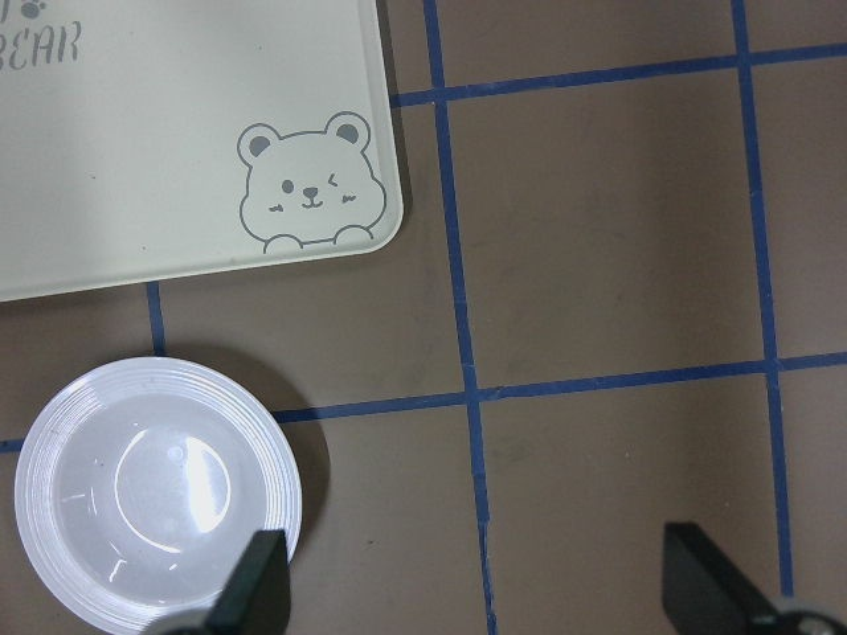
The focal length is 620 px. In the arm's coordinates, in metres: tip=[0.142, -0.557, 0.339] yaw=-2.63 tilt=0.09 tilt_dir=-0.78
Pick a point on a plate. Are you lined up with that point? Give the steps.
Plate: pixel (151, 496)
Where the gripper would land: (454, 379)
Offset right in the picture: about -0.247 m
Offset up in the picture: about -0.088 m
Picture right, in the arm's axes = (cos(yaw), sin(yaw)) = (cos(-2.63), sin(-2.63)) = (-0.872, -0.490)
Picture up, in the arm's axes = (-sin(yaw), cos(yaw)) = (0.490, -0.872)
Move = offset right * picture right + offset up * picture up = -0.247 * (-0.872, -0.490) + (-0.088) * (0.490, -0.872) = (0.172, 0.198) m
Goal = tip + move = (0.142, -0.557) + (0.172, 0.198) = (0.314, -0.359) m
Distance to move = sqrt(0.172^2 + 0.198^2) = 0.262 m
Lined up (within 0.02 m)? 0.262 >= 0.02, so no
